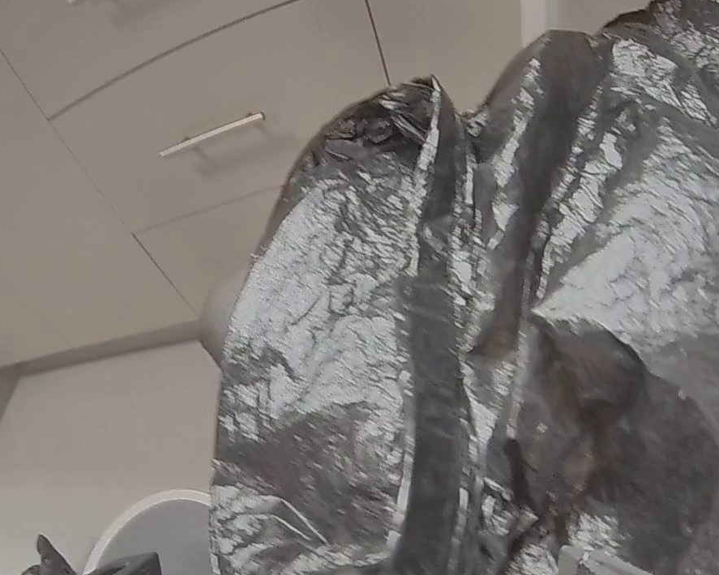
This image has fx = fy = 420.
whether the point at (248, 544) is farther from the viewer than the point at (440, 68)
True or false?
Answer: false
What's the z-distance of the point at (512, 502) from the camera in cm? Number only.
Answer: 10.3
From this vantage point, how far off is the point at (360, 6) in cm? Number only.
Answer: 42.4
distance from the point at (248, 544) to the point at (440, 68) in cm? Number only.
Answer: 51.0
The point at (348, 351) closer than 8.9 cm to the lens? True or false?
Answer: false
